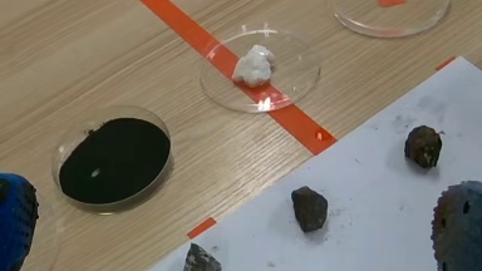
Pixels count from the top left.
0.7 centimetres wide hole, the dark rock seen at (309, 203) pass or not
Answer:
Nope
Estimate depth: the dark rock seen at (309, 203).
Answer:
I'd estimate 11.4 inches.
